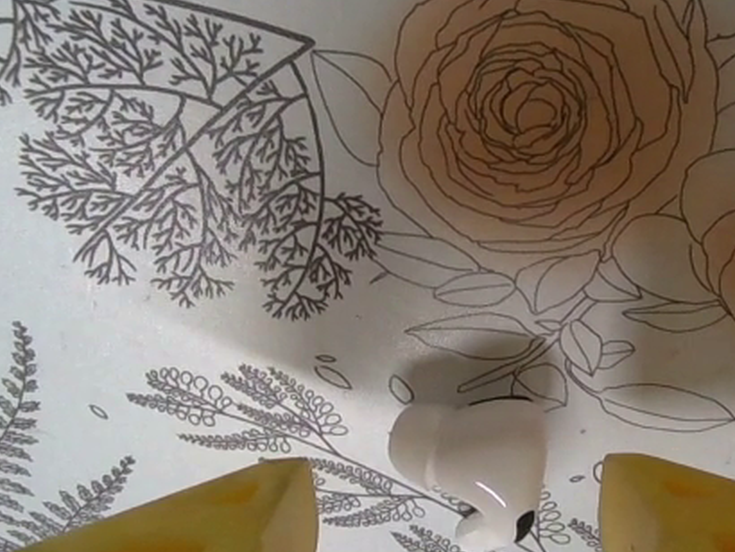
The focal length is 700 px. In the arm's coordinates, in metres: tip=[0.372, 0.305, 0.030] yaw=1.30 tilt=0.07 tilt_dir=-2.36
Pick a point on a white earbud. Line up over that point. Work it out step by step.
White earbud: at (472, 452)
Going straight down, the gripper lands at: (459, 462)
Offset right in the picture ≈ 0.002 m
Offset up in the picture ≈ 0.001 m
Picture right, in the arm's axes = (cos(yaw), sin(yaw)) = (cos(1.30), sin(1.30)) = (0.267, 0.964)
Picture up, in the arm's axes = (-sin(yaw), cos(yaw)) = (-0.964, 0.267)
Move = offset right × picture right + offset up × picture up = 0.002 × (0.267, 0.964) + 0.001 × (-0.964, 0.267) = (0.000, 0.002) m
Target = tip + move = (0.372, 0.305) + (0.000, 0.002) = (0.372, 0.307) m
Length of the move = √(0.000² + 0.002²) = 0.002 m
Lined up before moving (within 0.02 m)? 0.002 < 0.02, so yes
